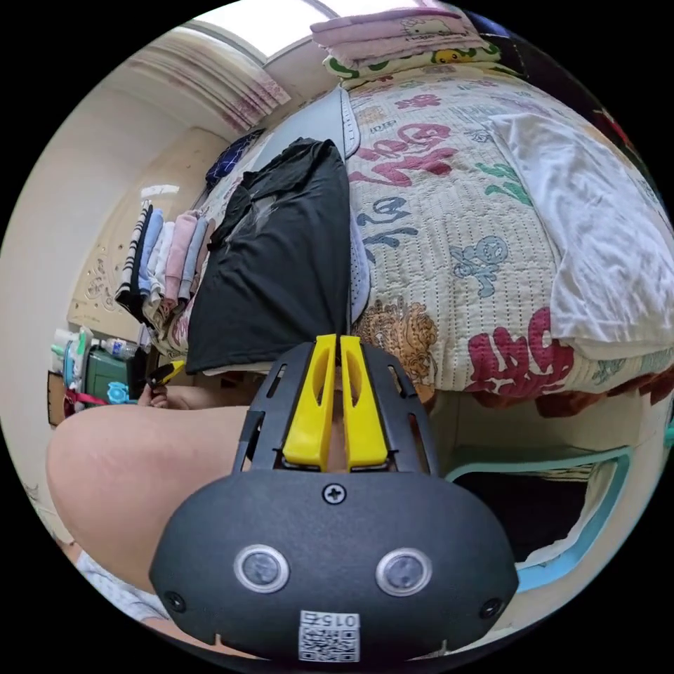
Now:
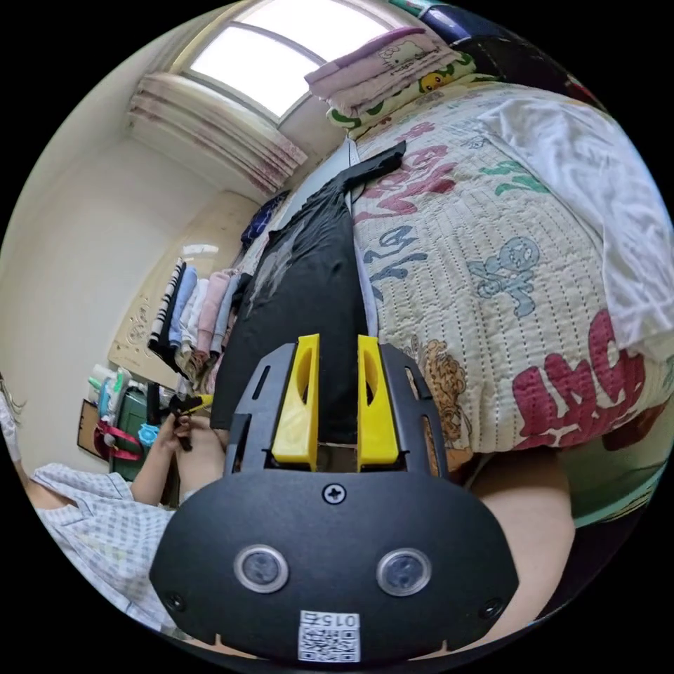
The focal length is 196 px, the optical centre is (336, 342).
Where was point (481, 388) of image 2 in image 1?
[446, 342]
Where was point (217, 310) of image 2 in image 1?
[184, 255]
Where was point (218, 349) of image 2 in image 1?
[186, 295]
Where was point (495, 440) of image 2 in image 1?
[452, 380]
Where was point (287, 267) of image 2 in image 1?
[272, 211]
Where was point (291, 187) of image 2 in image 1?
[266, 125]
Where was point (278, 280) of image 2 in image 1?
[261, 222]
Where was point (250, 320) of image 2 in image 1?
[227, 262]
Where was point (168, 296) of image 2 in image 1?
[135, 242]
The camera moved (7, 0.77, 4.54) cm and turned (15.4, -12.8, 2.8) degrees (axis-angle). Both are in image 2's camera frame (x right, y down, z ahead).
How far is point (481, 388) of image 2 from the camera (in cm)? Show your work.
Match in image 1: (446, 342)
Lens distortion: too large to triangulate
Depth by eye ≈ 17.0 cm
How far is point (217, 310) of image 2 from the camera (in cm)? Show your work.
Match in image 1: (184, 255)
Lens distortion: too large to triangulate
Depth by eye ≈ 95.7 cm
